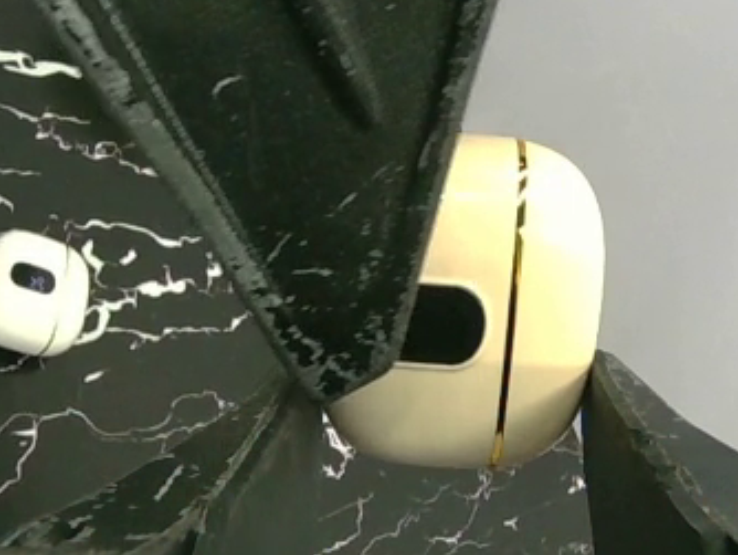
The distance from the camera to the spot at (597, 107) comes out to 27.1 inches.
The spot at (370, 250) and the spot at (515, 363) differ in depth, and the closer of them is the spot at (370, 250).
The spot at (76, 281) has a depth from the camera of 15.7 inches.
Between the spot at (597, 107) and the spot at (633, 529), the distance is 24.9 inches.
